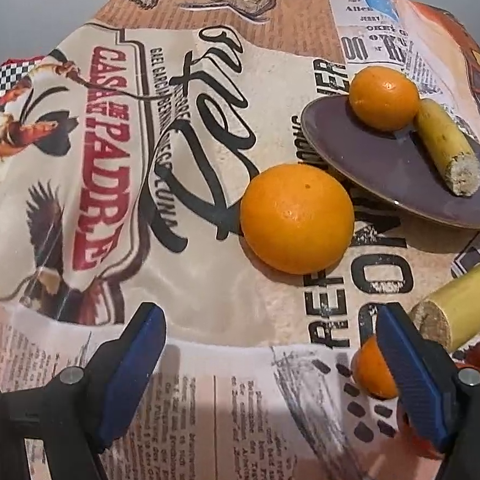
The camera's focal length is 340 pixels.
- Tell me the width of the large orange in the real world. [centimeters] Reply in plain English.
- Around 6.1 centimetres, I'd say.
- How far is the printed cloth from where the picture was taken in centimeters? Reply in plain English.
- Around 19.0 centimetres.
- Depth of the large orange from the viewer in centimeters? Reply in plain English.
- The large orange sits about 16.8 centimetres away.
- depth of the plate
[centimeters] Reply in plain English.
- About 23.8 centimetres.
